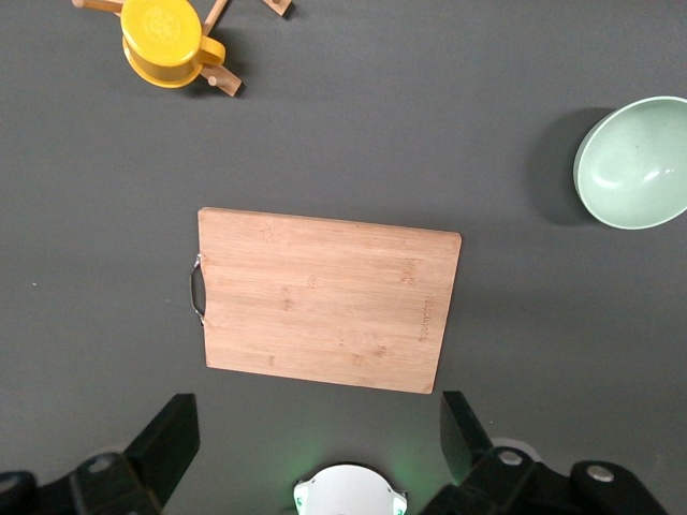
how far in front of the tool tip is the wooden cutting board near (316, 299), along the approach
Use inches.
15.3 inches
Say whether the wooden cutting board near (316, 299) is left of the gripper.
Yes
